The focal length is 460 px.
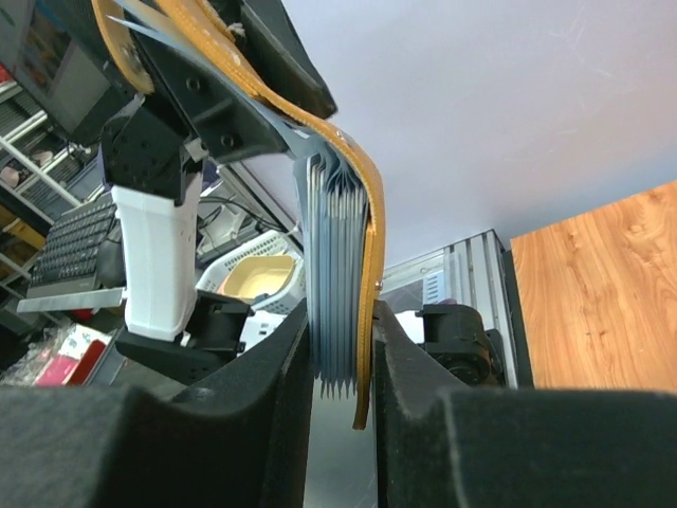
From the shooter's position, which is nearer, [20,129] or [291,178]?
[291,178]

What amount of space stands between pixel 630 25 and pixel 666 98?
0.113 m

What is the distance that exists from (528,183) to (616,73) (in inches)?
7.28

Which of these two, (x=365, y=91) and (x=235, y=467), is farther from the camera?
(x=365, y=91)

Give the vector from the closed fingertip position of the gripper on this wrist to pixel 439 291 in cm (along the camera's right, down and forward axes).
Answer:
(16.0, 4.2, 57.5)

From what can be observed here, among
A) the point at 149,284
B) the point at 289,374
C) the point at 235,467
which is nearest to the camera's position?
the point at 235,467

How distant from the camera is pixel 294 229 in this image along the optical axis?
0.784 m

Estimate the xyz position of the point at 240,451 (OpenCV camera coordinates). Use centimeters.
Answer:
(-1.3, 2.7, 6.3)

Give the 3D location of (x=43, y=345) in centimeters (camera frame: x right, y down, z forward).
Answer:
(-217.8, 67.8, 347.5)

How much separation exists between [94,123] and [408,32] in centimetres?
44.0

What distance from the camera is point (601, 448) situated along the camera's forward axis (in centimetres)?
3.1

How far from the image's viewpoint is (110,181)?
0.344 meters

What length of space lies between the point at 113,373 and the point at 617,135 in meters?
3.620

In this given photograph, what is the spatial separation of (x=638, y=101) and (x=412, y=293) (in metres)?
0.426

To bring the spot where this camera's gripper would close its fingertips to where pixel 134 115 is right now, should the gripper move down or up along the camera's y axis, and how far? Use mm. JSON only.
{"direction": "up", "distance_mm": 110}

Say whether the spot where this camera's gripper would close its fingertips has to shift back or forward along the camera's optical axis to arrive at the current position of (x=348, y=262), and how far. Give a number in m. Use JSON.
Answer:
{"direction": "back", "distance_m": 0.025}

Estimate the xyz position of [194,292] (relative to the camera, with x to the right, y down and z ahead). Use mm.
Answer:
(-143, 38, 461)

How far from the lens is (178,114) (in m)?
0.315

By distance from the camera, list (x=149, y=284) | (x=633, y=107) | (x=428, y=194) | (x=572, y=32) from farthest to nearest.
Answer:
(x=428, y=194) > (x=633, y=107) > (x=572, y=32) > (x=149, y=284)

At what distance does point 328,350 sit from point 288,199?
64.5 centimetres

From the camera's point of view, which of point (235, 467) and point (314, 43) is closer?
point (235, 467)

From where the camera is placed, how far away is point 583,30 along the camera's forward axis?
53.1 centimetres

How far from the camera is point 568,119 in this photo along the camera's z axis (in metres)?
0.603

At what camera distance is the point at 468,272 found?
0.718 meters

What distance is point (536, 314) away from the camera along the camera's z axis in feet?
1.908

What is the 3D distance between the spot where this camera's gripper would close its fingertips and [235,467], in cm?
9.0

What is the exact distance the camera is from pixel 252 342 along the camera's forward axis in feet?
1.596
